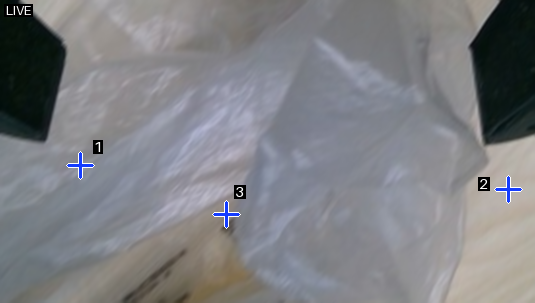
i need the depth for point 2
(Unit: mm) 195
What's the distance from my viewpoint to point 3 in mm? 226
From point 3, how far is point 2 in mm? 141
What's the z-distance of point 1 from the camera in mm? 223
